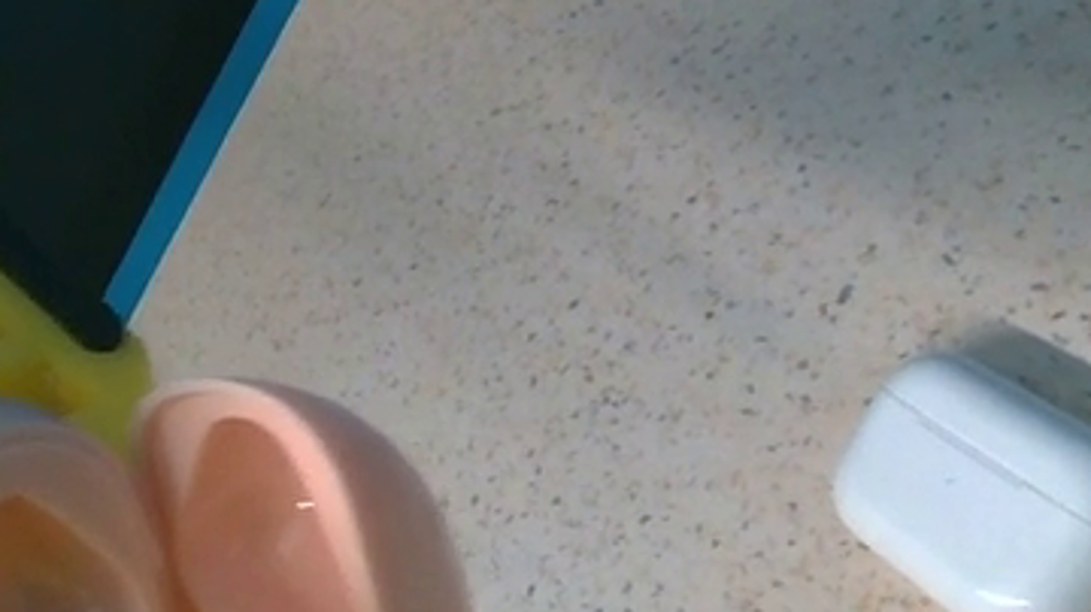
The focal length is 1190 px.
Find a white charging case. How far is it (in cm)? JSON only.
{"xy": [986, 495], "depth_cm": 22.3}
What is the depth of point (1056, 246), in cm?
25.2
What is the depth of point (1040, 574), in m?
0.212
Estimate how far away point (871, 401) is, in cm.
25.2
